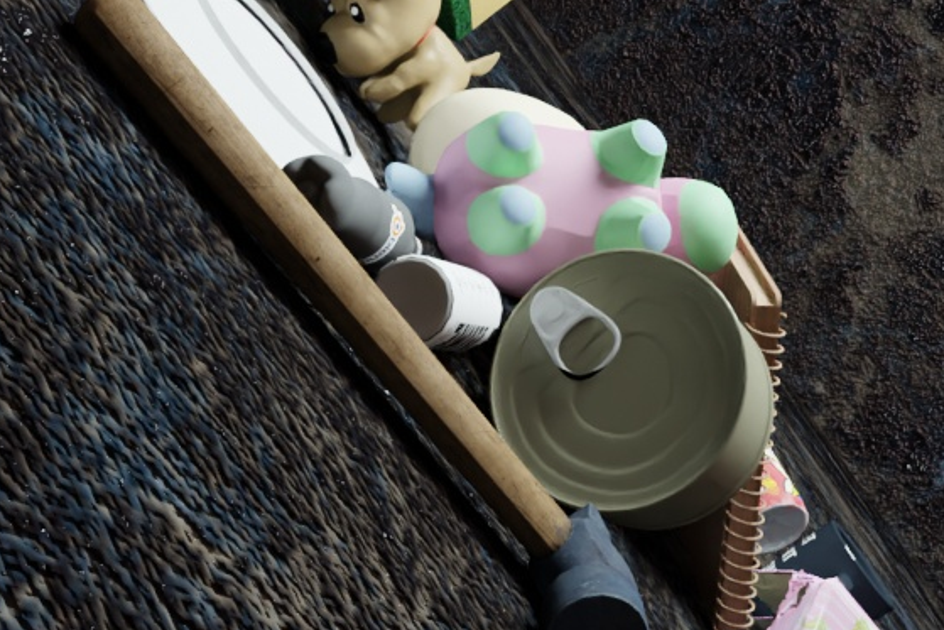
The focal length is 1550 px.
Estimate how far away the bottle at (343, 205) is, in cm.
69.5
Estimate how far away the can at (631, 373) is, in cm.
76.1
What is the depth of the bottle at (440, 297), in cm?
73.3
